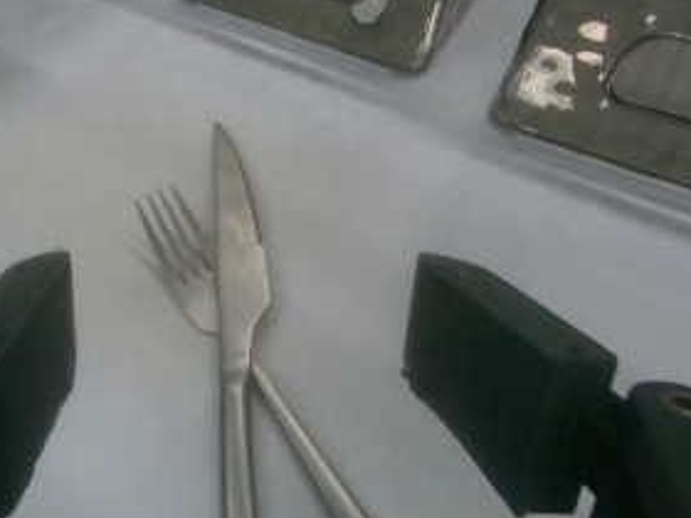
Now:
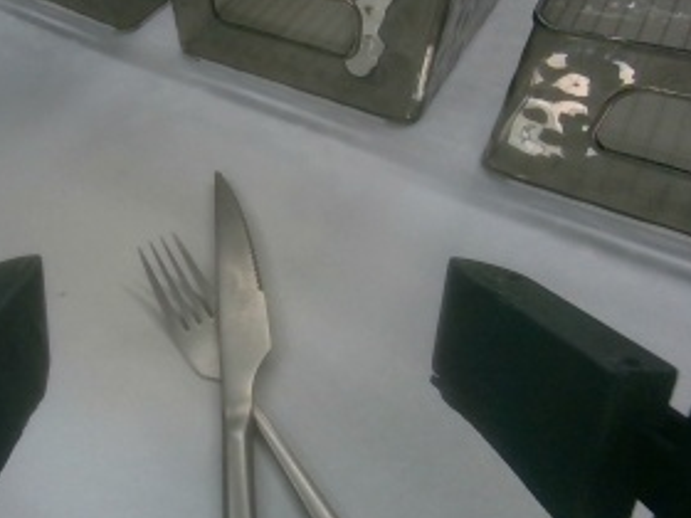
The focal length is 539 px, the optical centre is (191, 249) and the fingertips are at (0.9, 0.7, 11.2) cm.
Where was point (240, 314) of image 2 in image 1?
[239, 269]
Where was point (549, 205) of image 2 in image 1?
[556, 160]
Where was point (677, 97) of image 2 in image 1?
out of view
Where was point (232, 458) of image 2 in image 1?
[230, 411]
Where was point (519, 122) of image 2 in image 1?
[530, 72]
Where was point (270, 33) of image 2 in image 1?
out of view
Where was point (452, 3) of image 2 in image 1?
out of view
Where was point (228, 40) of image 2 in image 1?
out of view
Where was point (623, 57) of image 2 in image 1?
[645, 0]
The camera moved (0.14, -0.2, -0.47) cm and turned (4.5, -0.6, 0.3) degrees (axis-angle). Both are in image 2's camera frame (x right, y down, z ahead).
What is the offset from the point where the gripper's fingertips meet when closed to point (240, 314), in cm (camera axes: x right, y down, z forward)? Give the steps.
Match in image 1: (239, 269)
Lens distortion: small
Without the rotation = (239, 269) rotated by (-4.5, 0.6, -0.3) degrees = (245, 311)
Shift in x = 245 - 240 = 5 px, too small to triangulate
Depth: about 21.7 cm
Right of the camera = (x - centre x) * depth / focal length = (240 - 191) * 21.7 / 539 = 2.0 cm
Down from the camera = (y - centre y) * depth / focal length = (314 - 249) * 21.7 / 539 = 2.6 cm
Offset = (right, down, depth) - fingertips = (2.0, 2.6, 21.7) - (0.9, 0.7, 11.2) = (1.1, 1.9, 10.5) cm
Between the fingers? no
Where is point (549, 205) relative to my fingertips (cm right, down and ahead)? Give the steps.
Match in image 1: (556, 160)
Lens distortion: small
Without the rotation = (556, 160) rotated by (-4.5, 0.6, -0.3) degrees = (560, 201)
Shift in x = 560 - 549 = 11 px
Pixels from centre = 560 - 191 = 369 px
Depth = (focal length * move right - pixels from centre * move ahead) / shift = (539 * 0.14 - 369 * (-0.47)) / 11 = (75.46 - (-173.43)) / 11 = 248.89 / 11 = 22.6 cm
Right of the camera: about 15.2 cm
Down from the camera: about -1.8 cm
Offset = (right, down, depth) - fingertips = (15.2, -1.8, 22.6) - (0.9, 0.7, 11.2) = (14.3, -2.5, 11.4) cm
Between the fingers? no
